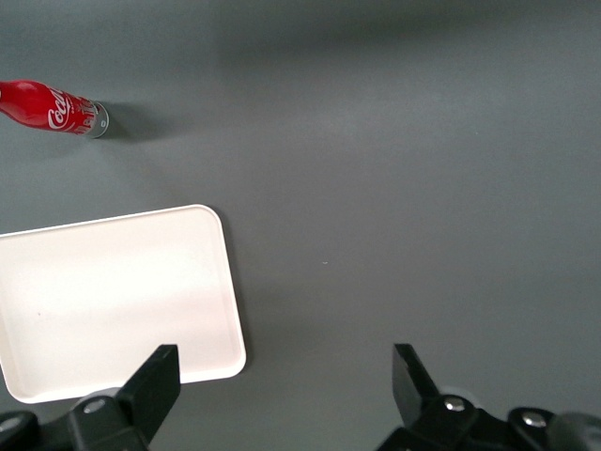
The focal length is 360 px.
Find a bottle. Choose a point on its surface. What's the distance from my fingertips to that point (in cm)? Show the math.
Where the fingertips would meet: at (282, 350), depth ≈ 15.5 cm
Bottle: at (42, 107), depth ≈ 39.9 cm
Forward = object depth - fingertip depth = 39.9 - 15.5 = 24.4 cm
Right of the fingertips ≈ -28.2 cm
Down from the fingertips ≈ -18.5 cm
Distance = sqrt(forward^2 + right^2 + down^2) = sqrt(24.4^2 + (-28.2)^2 + (-18.5)^2) = 41.6 cm
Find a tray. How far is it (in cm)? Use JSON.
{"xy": [100, 291], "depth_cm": 54.6}
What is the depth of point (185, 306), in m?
0.547
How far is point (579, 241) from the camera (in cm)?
52.8
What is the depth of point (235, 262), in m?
0.538
